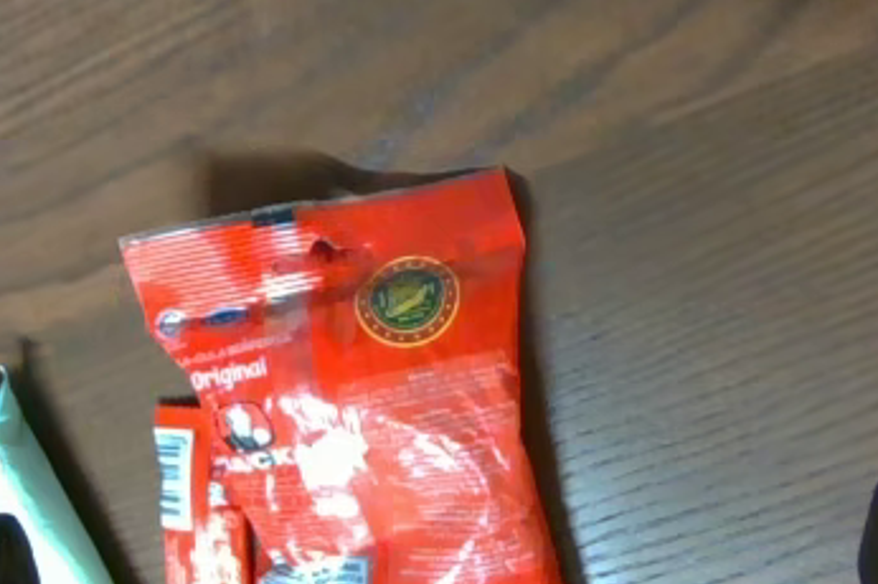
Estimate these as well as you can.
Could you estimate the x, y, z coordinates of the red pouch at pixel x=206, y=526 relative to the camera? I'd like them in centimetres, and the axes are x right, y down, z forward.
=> (-7.2, 8.5, 27.0)
